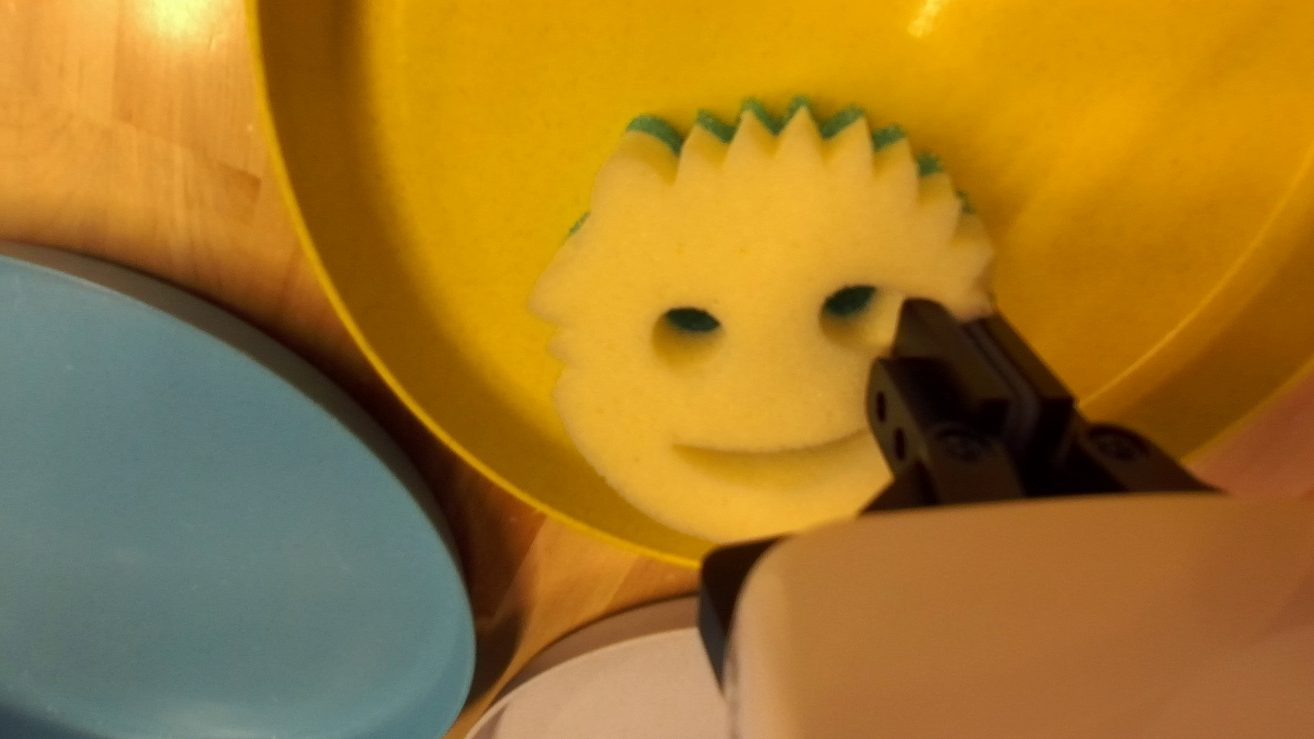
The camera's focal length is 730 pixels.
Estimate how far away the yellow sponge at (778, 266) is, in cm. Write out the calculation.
Physical size ~ 10.0 cm
Edges: (636, 506), (866, 120)
Size in pixels = sqrt((866 - 636)**2 + (506 - 120)**2) = 449 px
Depth = focal length * physical size / size in pixels = 730 * 10.0 / 449 = 16.3 cm
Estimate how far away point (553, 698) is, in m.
0.29
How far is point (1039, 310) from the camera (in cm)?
19.3
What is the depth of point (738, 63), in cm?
16.3
